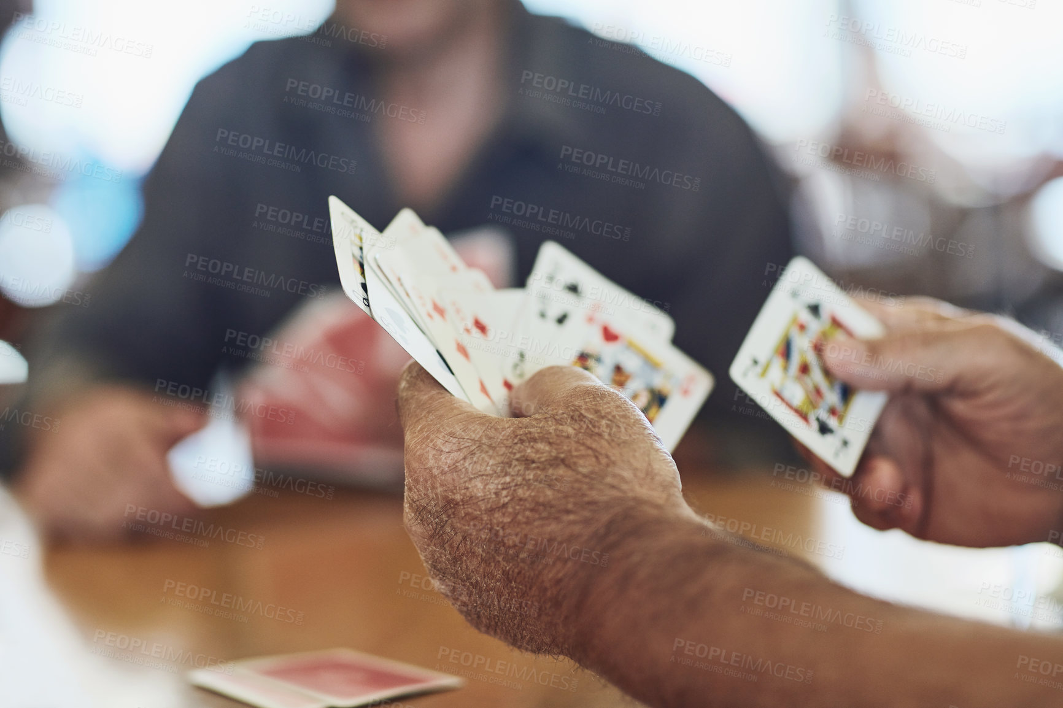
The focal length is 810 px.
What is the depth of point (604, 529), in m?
0.197
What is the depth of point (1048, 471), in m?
0.369
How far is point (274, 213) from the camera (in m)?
0.530
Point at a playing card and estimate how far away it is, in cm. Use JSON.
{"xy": [803, 371], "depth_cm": 38.7}
